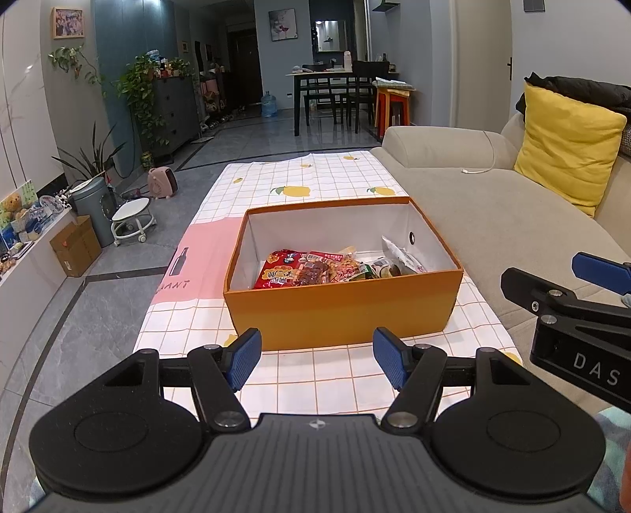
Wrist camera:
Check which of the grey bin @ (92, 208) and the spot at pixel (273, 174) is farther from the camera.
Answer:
It would be the grey bin @ (92, 208).
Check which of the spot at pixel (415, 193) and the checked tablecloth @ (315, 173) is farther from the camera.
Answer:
It would be the checked tablecloth @ (315, 173).
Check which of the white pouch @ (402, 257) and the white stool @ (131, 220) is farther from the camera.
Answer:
It would be the white stool.
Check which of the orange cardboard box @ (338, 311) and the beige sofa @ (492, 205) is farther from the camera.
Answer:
It would be the beige sofa.
